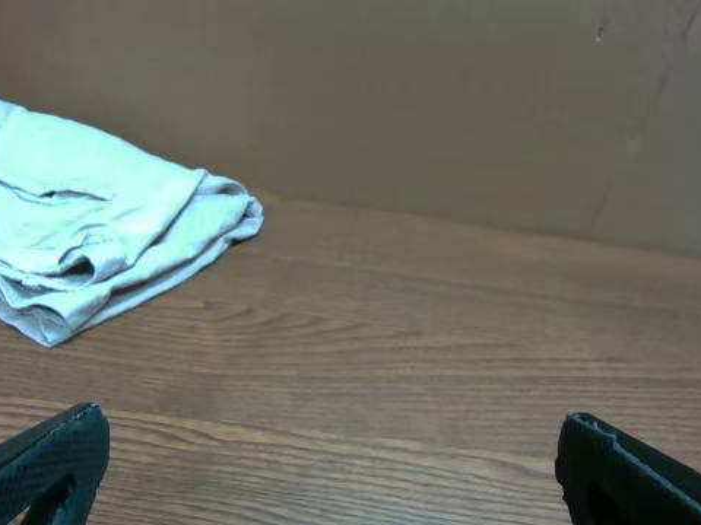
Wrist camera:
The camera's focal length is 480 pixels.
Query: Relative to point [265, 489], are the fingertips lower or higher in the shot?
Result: higher
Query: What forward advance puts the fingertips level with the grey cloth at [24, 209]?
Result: 31.6 cm
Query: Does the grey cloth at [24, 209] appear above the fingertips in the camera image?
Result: yes
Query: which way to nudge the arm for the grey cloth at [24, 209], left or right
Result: left
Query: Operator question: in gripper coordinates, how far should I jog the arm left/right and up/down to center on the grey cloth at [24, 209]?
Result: 27.1 cm left; 6.5 cm down
